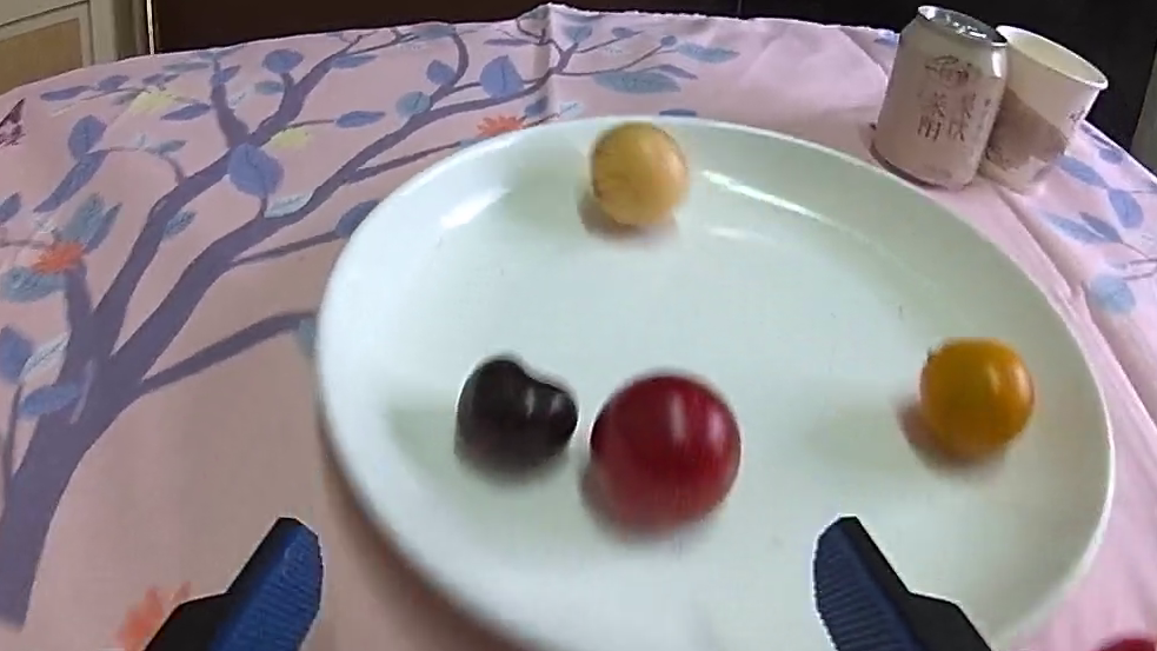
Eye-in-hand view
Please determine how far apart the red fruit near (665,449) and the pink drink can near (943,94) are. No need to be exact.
28 centimetres
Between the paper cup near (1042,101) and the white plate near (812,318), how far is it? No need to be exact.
22 centimetres
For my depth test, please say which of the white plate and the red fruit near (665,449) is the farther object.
the white plate
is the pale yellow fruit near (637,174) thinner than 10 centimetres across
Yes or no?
yes
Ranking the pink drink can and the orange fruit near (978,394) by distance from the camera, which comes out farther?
the pink drink can
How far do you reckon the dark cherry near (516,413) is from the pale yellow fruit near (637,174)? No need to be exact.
12 centimetres
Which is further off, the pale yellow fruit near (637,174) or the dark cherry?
the pale yellow fruit
